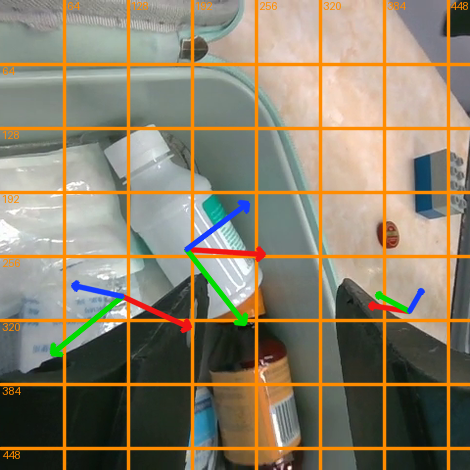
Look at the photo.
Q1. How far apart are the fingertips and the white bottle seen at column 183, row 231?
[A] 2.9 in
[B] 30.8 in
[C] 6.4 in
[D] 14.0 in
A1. [A] 2.9 in

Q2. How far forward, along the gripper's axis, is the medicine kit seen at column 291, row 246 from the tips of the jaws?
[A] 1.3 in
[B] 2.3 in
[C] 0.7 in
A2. [B] 2.3 in

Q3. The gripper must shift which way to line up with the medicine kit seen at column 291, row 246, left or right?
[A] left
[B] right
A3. [B] right

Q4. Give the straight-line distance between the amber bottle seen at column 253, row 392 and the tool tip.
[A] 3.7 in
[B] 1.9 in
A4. [A] 3.7 in

